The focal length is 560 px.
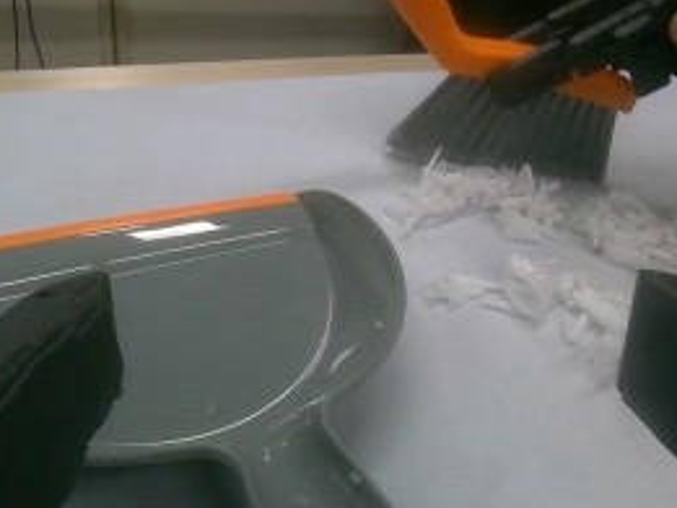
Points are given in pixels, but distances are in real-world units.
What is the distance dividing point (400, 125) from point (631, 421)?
0.233 m

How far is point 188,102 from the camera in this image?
372mm

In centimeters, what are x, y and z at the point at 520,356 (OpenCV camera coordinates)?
(7.2, 4.1, 22.6)

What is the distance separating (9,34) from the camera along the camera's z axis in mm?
1186

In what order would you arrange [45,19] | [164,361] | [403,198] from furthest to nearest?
1. [45,19]
2. [403,198]
3. [164,361]

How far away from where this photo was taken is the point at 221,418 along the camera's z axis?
175 mm

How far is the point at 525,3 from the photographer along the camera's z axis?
4.127 feet

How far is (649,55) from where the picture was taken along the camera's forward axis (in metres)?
0.283

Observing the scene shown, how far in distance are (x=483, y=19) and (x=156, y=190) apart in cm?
127.2

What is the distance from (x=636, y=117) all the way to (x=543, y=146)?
185 millimetres

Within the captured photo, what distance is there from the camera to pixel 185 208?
10.28 inches

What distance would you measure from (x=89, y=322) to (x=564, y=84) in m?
0.288

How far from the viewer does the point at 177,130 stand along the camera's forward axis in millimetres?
336

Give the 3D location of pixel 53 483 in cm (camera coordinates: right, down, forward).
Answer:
(-3.6, 2.9, 6.9)

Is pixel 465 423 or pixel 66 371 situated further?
pixel 465 423

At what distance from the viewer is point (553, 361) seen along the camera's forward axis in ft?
0.743

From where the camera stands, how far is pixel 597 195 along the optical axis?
35.8cm

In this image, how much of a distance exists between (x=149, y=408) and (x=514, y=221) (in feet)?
0.722

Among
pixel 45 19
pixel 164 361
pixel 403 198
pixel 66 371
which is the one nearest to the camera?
pixel 66 371

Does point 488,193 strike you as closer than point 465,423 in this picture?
No

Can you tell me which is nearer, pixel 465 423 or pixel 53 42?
pixel 465 423

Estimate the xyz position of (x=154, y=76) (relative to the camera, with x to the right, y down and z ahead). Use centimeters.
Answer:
(-15.1, -14.6, 45.3)

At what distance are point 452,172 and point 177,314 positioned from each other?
0.206 meters
